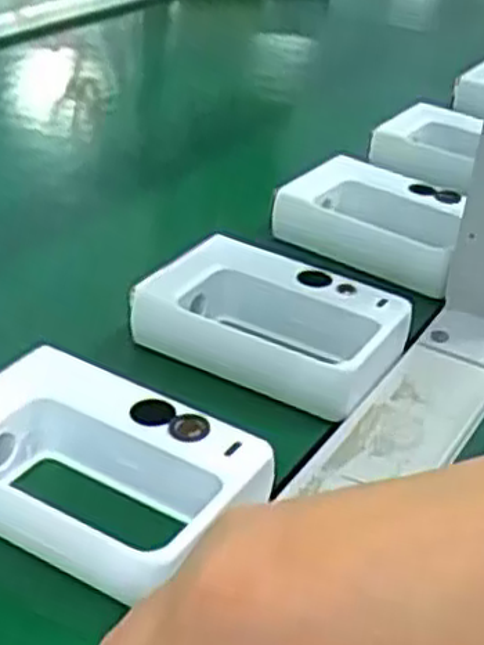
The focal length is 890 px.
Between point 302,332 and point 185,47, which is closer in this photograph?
point 302,332

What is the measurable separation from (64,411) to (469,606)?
0.180 m

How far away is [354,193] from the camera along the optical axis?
45.7cm

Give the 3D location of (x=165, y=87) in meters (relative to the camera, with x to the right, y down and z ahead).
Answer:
(-0.076, -0.231, 0.933)

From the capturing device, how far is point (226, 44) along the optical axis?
0.898 meters

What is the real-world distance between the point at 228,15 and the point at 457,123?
42.2 cm

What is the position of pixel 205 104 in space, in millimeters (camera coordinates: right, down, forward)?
(-36, -217, 942)

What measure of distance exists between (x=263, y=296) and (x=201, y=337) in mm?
39

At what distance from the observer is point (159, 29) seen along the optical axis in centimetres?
89.1

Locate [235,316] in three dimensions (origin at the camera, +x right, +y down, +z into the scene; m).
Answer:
(-0.003, -0.002, 0.378)

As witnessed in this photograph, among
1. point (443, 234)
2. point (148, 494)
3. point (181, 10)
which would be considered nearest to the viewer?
point (148, 494)

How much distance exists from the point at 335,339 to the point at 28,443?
0.429 feet

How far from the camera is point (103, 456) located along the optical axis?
0.952 feet

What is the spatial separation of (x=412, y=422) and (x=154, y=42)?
66.2 cm

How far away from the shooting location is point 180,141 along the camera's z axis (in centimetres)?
97.0

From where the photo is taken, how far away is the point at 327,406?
327mm

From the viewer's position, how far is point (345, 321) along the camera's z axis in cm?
35.7

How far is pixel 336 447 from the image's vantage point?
1.023ft

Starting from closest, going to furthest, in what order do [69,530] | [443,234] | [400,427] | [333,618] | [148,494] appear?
[333,618], [69,530], [148,494], [400,427], [443,234]

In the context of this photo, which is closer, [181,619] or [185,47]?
[181,619]

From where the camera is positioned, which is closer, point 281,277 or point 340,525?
point 340,525

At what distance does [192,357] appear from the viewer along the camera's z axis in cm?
35.0

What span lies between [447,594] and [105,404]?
17.1 centimetres
